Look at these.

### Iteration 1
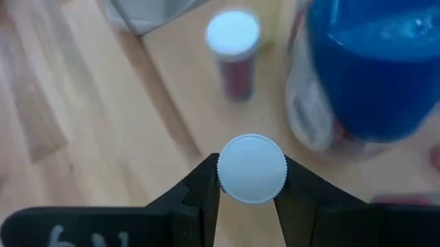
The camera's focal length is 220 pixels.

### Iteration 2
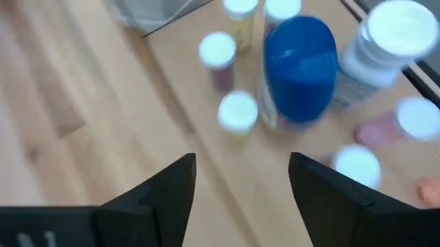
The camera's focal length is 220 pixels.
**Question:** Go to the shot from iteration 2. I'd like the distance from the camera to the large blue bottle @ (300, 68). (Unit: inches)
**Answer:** 4.8


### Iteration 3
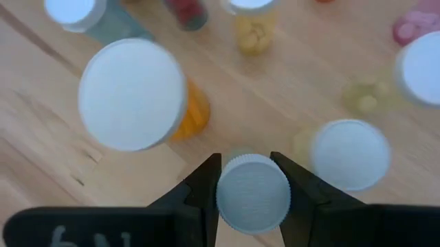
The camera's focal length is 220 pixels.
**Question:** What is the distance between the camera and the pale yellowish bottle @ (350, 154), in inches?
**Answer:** 3.1

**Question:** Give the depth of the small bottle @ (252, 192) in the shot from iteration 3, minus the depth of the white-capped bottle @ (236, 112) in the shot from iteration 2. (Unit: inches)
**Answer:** -2.8

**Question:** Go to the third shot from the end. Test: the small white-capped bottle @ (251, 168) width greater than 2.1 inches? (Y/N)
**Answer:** N

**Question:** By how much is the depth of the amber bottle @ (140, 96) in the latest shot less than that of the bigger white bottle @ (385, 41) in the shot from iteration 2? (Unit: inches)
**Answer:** 1.6

